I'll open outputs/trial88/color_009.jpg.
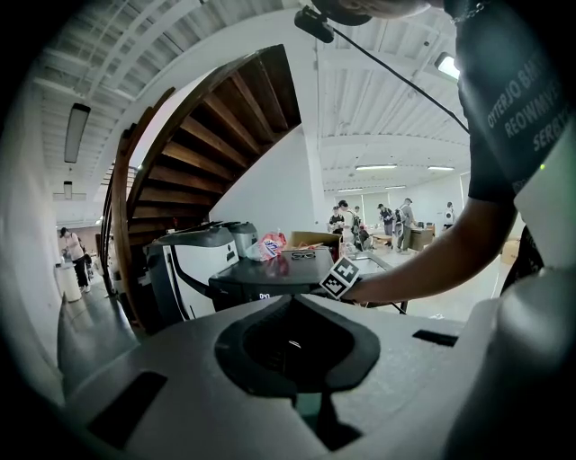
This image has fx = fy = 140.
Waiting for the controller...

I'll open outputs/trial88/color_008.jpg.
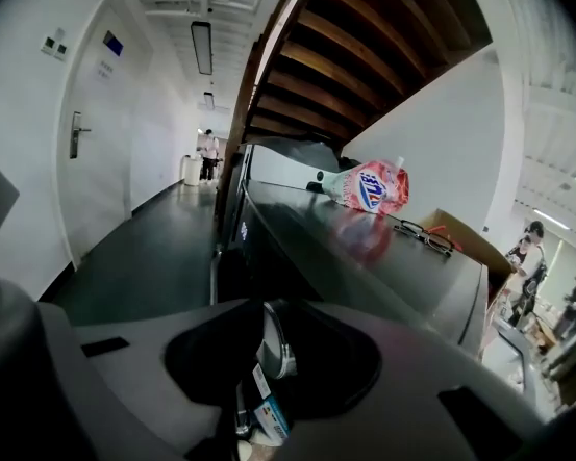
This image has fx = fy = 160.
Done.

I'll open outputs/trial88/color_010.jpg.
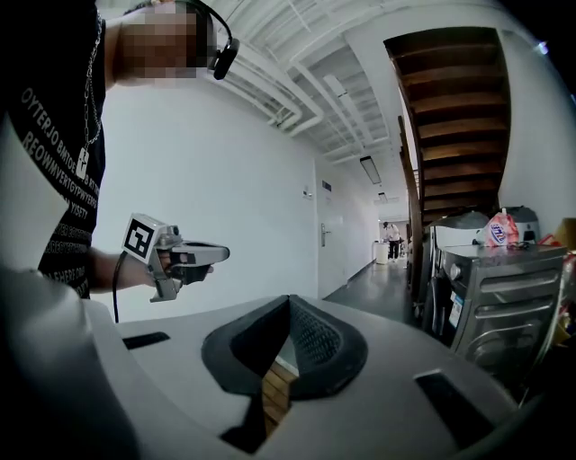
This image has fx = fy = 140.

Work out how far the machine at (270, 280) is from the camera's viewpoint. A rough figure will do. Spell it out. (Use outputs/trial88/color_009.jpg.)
Fifty-four centimetres.
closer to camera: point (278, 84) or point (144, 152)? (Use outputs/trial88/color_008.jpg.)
Point (278, 84).
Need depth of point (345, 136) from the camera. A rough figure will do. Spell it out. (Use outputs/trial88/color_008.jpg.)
One hundred seventy-three centimetres.
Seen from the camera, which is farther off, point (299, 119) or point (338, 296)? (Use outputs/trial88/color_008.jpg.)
Point (299, 119).
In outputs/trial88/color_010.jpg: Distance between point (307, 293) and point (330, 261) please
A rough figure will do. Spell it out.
Seventy centimetres.
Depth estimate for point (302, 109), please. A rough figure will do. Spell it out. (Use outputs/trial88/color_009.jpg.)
One hundred twenty-eight centimetres.
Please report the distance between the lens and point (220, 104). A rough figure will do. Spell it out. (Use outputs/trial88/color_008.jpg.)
Three hundred twenty-nine centimetres.
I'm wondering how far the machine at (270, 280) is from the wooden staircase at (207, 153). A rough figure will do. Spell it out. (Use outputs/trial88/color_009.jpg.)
One hundred fifty-seven centimetres.
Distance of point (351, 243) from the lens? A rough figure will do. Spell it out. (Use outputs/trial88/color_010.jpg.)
Two hundred eighty centimetres.
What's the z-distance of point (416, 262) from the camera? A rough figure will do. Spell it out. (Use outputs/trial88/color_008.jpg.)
Seventeen centimetres.
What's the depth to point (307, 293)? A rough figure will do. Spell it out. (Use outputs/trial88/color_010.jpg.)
One hundred sixty centimetres.
